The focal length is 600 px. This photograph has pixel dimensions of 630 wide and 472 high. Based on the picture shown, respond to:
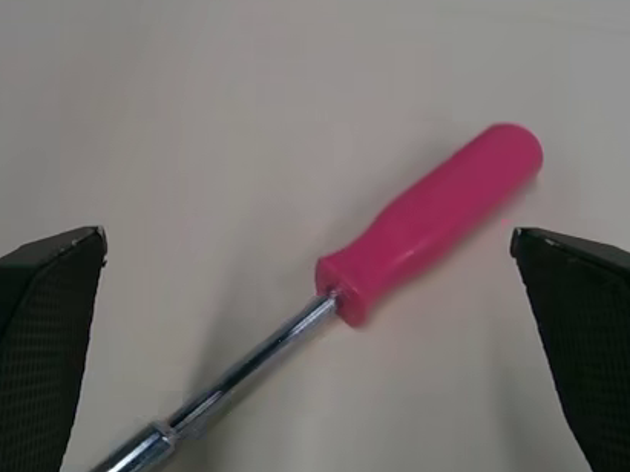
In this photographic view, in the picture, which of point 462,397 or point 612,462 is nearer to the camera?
point 612,462

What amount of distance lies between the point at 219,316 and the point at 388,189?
6.9 cm

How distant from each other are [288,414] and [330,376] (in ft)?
0.047

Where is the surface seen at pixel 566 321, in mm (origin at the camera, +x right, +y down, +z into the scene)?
(37, 12, 92)

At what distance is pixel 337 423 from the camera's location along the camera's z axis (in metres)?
0.142

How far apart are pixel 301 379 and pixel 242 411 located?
0.054 ft

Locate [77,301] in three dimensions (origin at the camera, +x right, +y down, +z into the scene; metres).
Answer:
(-0.035, 0.010, 0.084)

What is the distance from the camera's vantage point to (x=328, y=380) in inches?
5.86

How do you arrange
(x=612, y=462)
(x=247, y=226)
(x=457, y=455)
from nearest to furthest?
(x=612, y=462) < (x=457, y=455) < (x=247, y=226)

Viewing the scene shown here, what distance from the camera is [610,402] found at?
81 millimetres

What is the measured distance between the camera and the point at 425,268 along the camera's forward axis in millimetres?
169

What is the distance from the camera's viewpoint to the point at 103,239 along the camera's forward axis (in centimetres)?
10.5

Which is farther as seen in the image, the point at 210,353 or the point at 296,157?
the point at 296,157

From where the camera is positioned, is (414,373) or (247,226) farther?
(247,226)

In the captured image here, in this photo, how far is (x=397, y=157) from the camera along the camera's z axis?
0.201m

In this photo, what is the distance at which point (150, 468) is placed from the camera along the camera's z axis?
133mm

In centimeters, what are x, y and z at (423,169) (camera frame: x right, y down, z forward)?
(3.5, -2.2, 19.7)

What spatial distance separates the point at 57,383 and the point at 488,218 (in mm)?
139

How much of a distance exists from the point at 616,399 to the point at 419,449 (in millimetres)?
66

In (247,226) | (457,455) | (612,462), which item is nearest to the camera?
(612,462)

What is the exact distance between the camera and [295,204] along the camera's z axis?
187 millimetres

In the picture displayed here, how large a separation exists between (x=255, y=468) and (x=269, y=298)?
4.6cm

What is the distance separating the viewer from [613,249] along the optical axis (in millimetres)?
91
